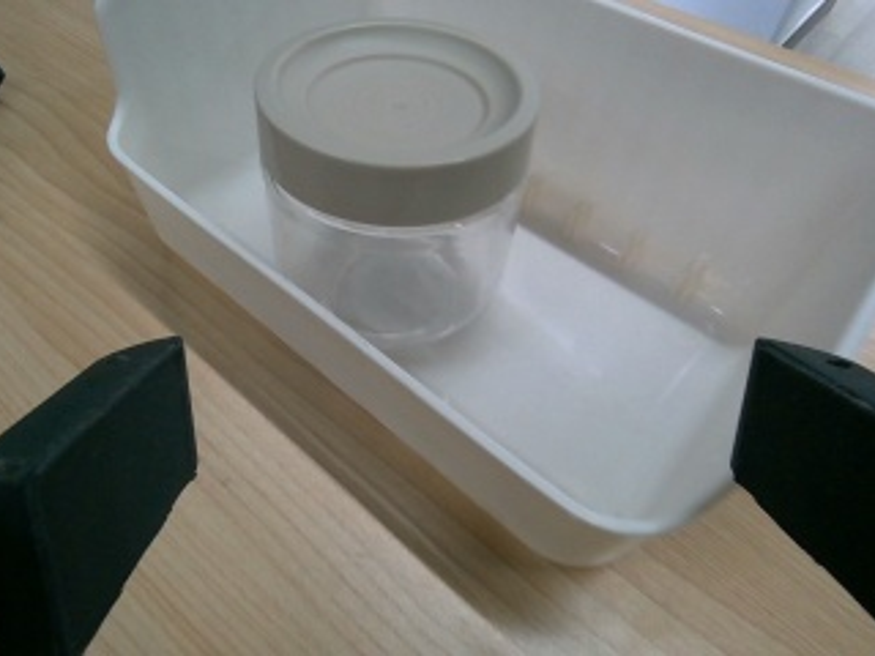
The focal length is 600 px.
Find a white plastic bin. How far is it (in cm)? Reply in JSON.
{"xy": [734, 187], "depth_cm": 20.5}
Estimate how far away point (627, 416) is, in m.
0.204
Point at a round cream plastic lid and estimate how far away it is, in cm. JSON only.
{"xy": [400, 107], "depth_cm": 16.8}
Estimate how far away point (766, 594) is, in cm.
17.0
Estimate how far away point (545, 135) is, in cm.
24.3
